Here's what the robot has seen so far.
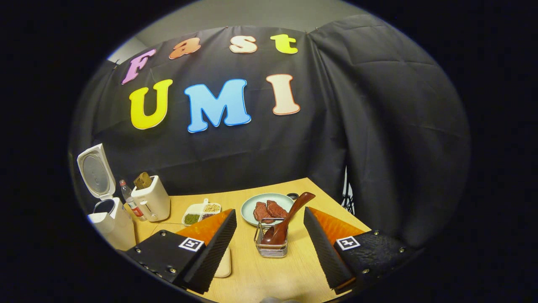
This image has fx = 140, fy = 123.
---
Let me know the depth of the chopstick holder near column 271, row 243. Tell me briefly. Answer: It's 9.9 in away.
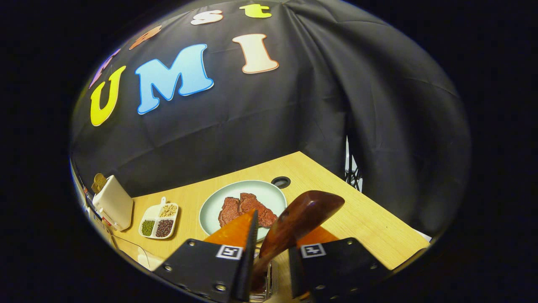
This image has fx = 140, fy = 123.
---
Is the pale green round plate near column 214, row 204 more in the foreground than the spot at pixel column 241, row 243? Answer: no
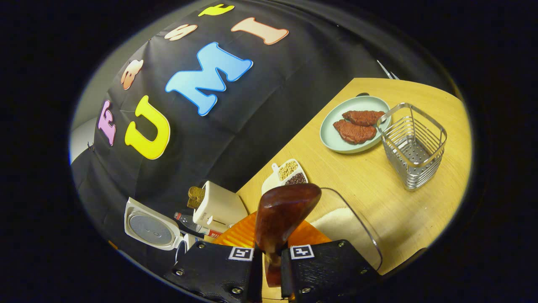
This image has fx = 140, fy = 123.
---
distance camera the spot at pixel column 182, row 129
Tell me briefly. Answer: About 20.4 in.
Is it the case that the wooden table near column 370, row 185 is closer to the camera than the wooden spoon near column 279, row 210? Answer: no
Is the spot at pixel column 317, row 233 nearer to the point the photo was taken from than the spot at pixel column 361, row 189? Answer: yes
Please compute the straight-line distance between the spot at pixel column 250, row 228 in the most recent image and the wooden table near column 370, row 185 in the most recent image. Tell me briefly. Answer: Around 8.6 in.
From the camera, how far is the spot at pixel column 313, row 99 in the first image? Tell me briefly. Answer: It's 30.3 in away.
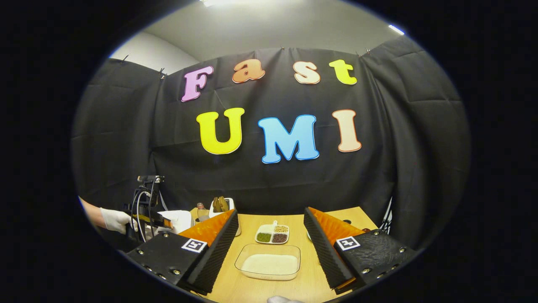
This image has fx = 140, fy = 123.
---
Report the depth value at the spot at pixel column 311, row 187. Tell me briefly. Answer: Around 31.1 in.
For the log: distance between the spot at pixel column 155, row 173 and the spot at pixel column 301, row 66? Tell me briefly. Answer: Roughly 57.6 in in a straight line.
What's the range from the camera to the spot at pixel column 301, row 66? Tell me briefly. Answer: Roughly 29.9 in from the viewpoint.
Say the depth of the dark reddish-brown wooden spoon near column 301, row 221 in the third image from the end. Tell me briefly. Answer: I'd estimate 2.7 in.
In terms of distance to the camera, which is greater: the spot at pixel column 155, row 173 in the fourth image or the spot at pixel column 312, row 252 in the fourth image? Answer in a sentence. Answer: The spot at pixel column 155, row 173 in the fourth image is further.
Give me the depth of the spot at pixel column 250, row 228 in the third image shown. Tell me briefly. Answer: It's roughly 3.9 in from the lens.
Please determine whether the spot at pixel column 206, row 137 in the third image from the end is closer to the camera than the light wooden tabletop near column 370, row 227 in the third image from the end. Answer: no
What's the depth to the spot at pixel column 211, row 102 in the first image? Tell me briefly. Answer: I'd say 24.6 in.
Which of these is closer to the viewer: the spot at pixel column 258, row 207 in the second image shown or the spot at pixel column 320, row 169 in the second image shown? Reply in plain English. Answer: Closer: the spot at pixel column 258, row 207 in the second image shown
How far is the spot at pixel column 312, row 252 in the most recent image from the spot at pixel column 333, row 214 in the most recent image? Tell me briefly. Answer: Best guess: 13.1 in.
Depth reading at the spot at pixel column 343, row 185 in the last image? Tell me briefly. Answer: Somewhere near 30.0 in.
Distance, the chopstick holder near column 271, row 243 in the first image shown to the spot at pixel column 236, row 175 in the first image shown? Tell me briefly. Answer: Around 20.7 in.
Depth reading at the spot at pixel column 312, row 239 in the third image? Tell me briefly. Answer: I'd say 3.2 in.
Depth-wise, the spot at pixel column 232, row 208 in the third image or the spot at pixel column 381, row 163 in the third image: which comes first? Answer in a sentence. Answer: The spot at pixel column 381, row 163 in the third image is nearer.
